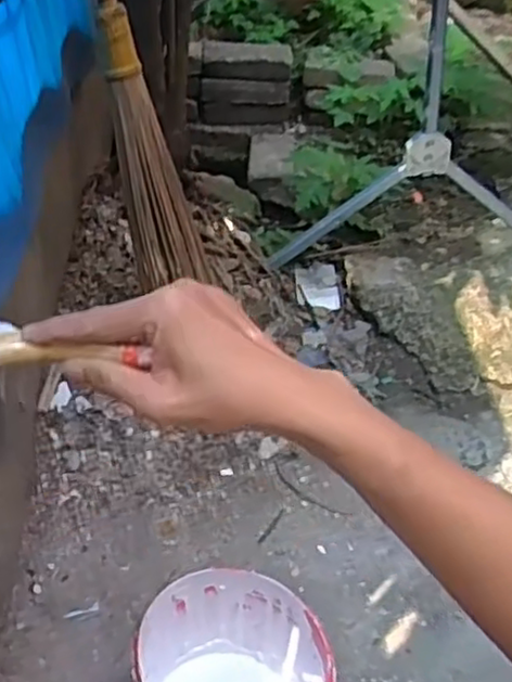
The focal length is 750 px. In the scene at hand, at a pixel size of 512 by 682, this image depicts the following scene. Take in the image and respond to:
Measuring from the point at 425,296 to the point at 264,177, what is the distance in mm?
508

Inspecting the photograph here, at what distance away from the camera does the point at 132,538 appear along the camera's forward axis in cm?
97.1

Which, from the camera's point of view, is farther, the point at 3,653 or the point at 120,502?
the point at 120,502

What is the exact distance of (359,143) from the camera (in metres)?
1.809

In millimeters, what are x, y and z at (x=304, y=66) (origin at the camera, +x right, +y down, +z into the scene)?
(110, -651, 1816)

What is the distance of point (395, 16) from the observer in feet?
6.712

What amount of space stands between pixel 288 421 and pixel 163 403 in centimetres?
6.2

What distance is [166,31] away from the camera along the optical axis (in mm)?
1265

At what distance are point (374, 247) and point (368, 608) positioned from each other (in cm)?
81.9

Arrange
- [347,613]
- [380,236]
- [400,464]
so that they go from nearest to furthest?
[400,464] < [347,613] < [380,236]

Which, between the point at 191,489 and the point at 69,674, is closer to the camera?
the point at 69,674

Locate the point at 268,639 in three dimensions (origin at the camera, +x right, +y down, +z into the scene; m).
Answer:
(0.012, 0.313, 0.777)

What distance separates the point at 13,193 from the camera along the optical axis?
805mm

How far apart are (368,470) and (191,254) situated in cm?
65.8

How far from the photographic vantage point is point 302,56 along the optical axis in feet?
6.127

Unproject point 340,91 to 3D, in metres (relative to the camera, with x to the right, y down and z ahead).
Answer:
(0.187, -0.569, 1.756)

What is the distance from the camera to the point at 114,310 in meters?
0.376

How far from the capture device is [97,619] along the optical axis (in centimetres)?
87.5

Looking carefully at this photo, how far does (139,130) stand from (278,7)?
128.5cm

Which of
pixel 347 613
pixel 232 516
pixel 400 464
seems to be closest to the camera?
pixel 400 464

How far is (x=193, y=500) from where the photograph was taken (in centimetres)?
102.2

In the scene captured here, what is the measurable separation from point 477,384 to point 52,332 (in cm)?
99.2

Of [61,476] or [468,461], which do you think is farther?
[468,461]
